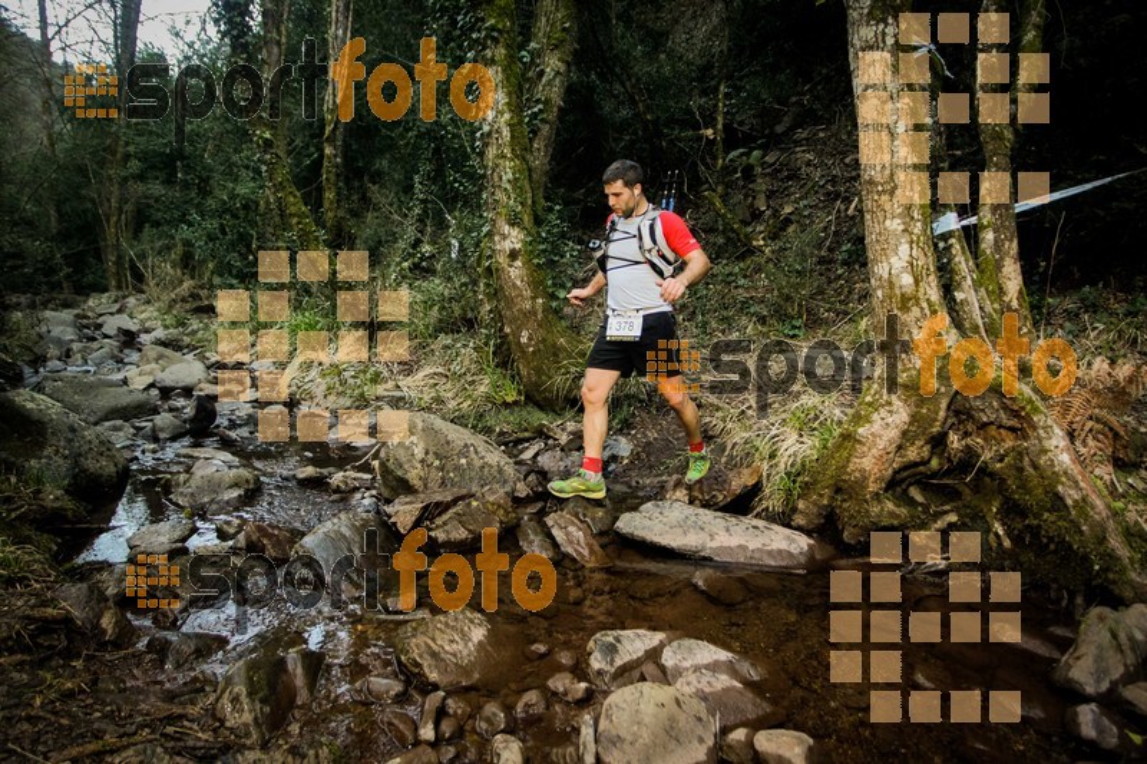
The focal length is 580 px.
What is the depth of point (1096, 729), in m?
2.189
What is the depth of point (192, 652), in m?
2.584
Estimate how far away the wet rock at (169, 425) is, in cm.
574.2
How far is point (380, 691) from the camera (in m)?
2.447
